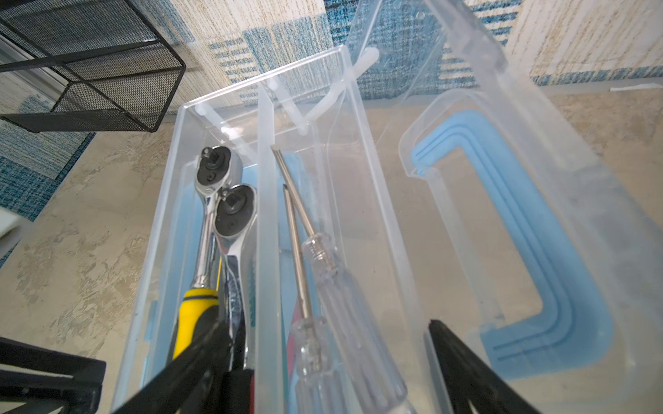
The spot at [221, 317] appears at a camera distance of 10.0 centimetres.
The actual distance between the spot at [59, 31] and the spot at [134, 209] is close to 31.1 centimetres.
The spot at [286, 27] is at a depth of 31.6 centimetres.
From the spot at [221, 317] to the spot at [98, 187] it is 53.5 centimetres.
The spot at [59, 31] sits 39.4 centimetres from the camera.
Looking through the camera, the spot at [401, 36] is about 29.6 centimetres away.
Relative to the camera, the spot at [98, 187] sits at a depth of 45.0 centimetres.
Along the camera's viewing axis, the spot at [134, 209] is 39.1 centimetres out.
